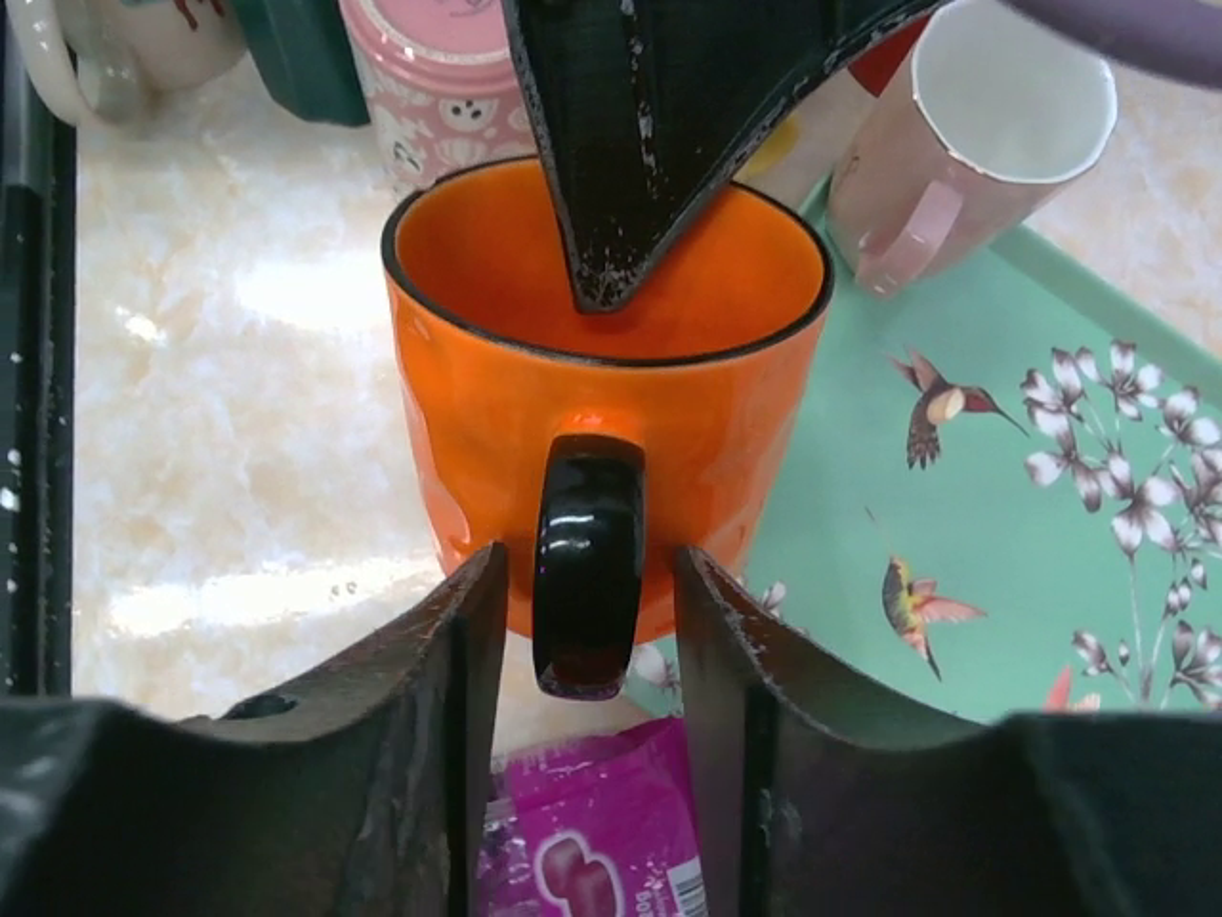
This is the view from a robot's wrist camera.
To sit at the horizontal centre of the frame, the teal tray at x=1058, y=593 should move left.
Left/right direction to push the white barcode at x=684, y=877 to the teal tray at x=1058, y=593: right.
Considering only the image's vertical axis, the way the white barcode at x=684, y=877 lies from the teal tray at x=1058, y=593 is down.
If the robot picked up the black handle at x=592, y=507, it would carry it to the teal tray at x=1058, y=593 by moving it to the right in the frame.
Compared with the pink ghost-print mug at x=440, y=81, the teal tray at x=1058, y=593 sits to the right in the photo.
